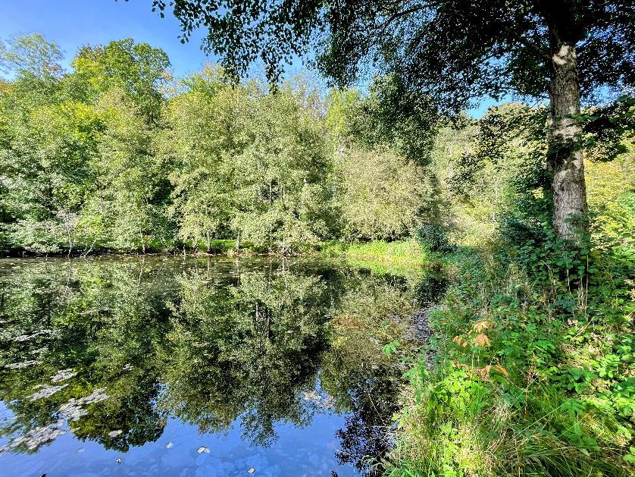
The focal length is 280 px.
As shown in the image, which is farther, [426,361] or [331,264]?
[331,264]

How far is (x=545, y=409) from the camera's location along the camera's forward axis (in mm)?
2762

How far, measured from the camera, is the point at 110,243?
22941mm

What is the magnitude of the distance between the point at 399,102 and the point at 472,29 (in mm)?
2196

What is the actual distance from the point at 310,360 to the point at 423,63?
726cm

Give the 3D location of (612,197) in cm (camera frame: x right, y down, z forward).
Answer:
(1900, -264, 1827)

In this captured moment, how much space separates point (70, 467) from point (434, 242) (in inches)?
840

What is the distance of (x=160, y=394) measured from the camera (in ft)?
16.7

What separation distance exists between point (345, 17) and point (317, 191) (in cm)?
1804

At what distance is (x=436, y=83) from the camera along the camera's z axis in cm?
668

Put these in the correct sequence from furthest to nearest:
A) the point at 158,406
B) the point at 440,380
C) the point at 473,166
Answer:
the point at 473,166
the point at 158,406
the point at 440,380

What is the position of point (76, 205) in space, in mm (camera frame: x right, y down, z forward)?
(-20008, -2712, 23110)

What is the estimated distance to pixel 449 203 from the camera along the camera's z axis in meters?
27.6

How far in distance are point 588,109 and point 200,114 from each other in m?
23.2

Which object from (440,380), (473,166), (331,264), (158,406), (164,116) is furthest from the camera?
(164,116)

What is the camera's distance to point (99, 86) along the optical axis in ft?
109

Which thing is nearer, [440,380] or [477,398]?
[477,398]

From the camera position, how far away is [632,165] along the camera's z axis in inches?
766

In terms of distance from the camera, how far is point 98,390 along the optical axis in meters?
5.09

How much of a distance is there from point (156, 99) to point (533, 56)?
41055 mm

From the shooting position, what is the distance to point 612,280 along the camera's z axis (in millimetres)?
3463

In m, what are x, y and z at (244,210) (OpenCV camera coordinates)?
(-6.42, -2.46, 24.56)

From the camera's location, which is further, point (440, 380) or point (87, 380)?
point (87, 380)
